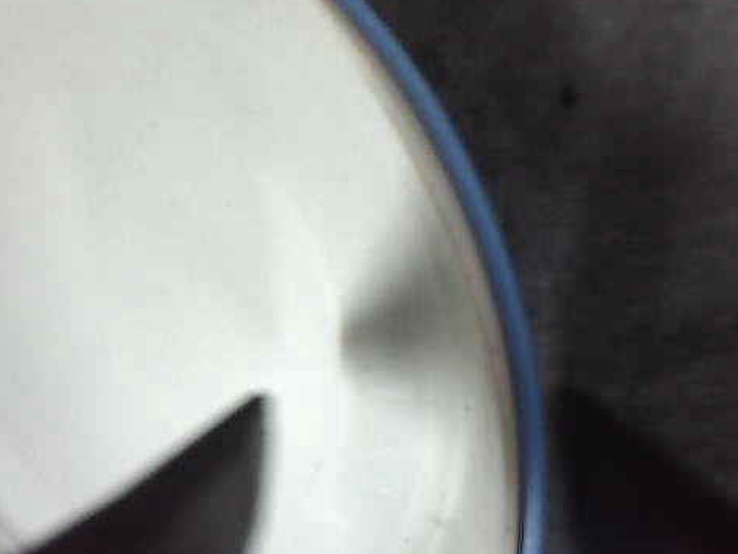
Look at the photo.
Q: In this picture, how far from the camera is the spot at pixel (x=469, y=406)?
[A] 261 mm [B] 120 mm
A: B
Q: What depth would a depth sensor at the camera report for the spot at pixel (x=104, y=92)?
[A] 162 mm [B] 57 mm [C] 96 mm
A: A
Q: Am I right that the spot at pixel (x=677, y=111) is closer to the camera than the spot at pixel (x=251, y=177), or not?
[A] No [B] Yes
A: B
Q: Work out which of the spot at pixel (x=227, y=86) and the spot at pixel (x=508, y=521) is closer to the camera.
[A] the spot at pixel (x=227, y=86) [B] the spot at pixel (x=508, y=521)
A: B
